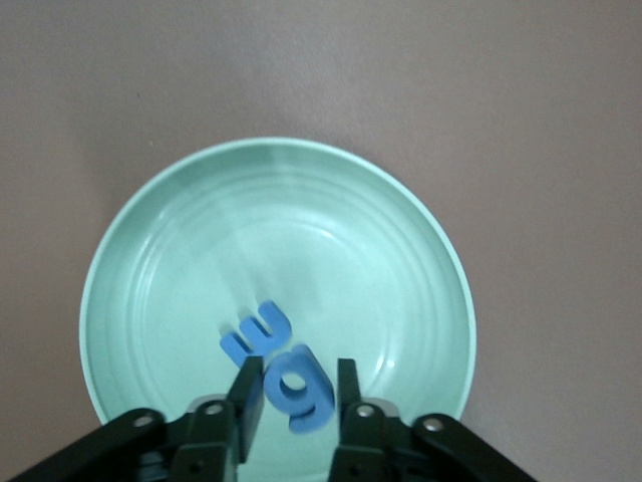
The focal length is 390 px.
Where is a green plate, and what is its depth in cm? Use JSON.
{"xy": [295, 223], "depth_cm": 21.2}
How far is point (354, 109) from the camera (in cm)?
21.3
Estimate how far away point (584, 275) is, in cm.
21.1
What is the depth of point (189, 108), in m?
0.217
